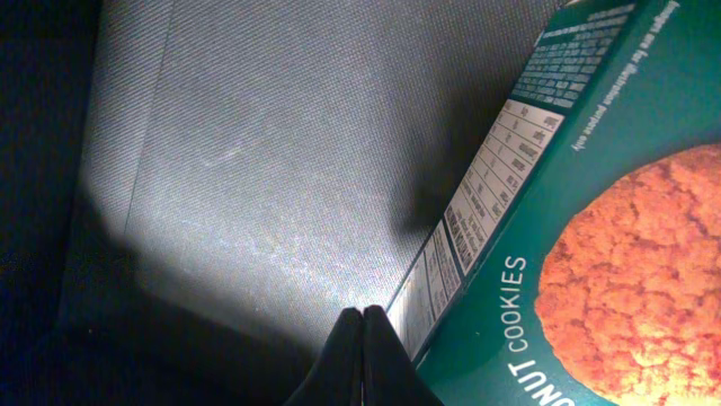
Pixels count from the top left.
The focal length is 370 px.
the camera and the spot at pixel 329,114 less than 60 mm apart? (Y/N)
N
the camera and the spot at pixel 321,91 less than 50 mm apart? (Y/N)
N
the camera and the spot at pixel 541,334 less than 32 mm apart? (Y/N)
N
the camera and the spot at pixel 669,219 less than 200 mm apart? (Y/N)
Y
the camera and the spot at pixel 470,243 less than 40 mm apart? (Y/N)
N
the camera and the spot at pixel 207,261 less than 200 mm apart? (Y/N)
Y
